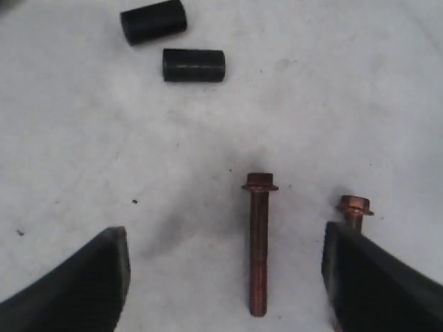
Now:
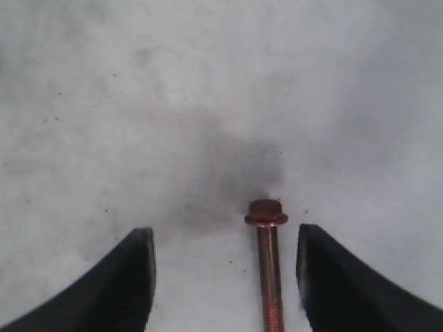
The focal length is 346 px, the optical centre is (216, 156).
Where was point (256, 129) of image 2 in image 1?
[360, 130]
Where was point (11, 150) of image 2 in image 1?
[162, 90]
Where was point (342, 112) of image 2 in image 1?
[433, 136]
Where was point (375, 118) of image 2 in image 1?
out of view
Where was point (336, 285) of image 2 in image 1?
on the gripper
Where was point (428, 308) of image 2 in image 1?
on the gripper
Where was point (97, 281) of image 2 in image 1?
on the gripper
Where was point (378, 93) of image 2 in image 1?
out of view
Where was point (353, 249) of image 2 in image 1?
[426, 260]
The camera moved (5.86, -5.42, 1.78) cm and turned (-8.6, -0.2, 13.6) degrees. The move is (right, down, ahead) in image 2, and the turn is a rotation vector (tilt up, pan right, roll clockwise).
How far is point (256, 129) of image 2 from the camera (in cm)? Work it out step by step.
In image 1: (360, 130)
Lens distortion: small
Corrected for the turn = (360, 130) rotated by (8.6, 0.2, -13.6) degrees = (349, 42)
Disparity in x = 349 - 256 = 93 px
Pixels from centre = 349 - 216 = 133 px
Depth = (focal length * move right - pixels from centre * move ahead) / disparity = (346 * 5.86 - 133 * 1.78) / 93 = (2027.56 - 236.74) / 93 = 1790.82 / 93 = 19.3 cm
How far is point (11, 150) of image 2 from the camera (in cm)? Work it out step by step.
In image 1: (162, 90)
Lens distortion: small
Corrected for the turn = (162, 90) rotated by (8.6, 0.2, -13.6) degrees = (140, 50)
Disparity in x = 140 - 11 = 129 px
Pixels from centre = 140 - 216 = -76 px
Depth = (focal length * move right - pixels from centre * move ahead) / disparity = (346 * 5.86 - (-76) * 1.78) / 129 = (2027.56 - (-135.28)) / 129 = 2162.84 / 129 = 16.8 cm
